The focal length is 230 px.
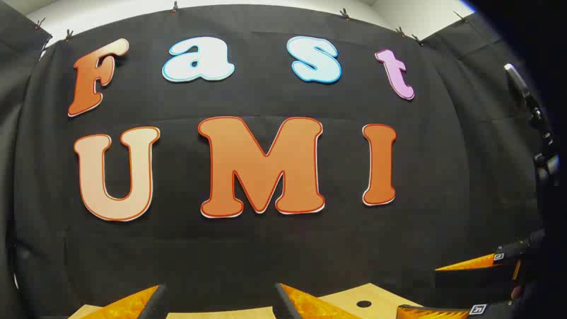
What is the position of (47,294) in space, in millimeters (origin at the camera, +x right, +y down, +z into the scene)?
(-743, 488, 287)

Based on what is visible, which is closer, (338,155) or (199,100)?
(199,100)

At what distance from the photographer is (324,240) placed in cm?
69.0

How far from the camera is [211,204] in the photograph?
1.962ft

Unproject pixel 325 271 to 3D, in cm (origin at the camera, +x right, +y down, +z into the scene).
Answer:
(16.8, 41.7, 68.4)

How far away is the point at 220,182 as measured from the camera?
0.616 m

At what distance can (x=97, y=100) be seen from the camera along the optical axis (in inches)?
21.92

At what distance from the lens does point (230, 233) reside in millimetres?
606

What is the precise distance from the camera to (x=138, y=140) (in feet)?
1.885

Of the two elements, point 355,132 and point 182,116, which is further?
point 355,132

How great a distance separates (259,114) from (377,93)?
20.54 inches

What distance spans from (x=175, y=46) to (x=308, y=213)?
802mm

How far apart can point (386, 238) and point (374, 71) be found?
2.512ft

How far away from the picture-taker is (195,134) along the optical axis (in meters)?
0.628

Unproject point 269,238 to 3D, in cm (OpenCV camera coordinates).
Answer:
(-3.6, 26.3, 63.7)

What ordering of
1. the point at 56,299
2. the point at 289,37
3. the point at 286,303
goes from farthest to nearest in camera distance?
1. the point at 289,37
2. the point at 56,299
3. the point at 286,303

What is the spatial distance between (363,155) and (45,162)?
3.668ft

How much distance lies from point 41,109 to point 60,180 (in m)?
0.356

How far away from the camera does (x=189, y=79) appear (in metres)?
0.658

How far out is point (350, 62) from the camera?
0.846m

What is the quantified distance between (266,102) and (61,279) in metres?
0.994

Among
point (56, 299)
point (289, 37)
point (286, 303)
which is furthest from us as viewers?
point (289, 37)

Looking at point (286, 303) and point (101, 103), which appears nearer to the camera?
point (286, 303)
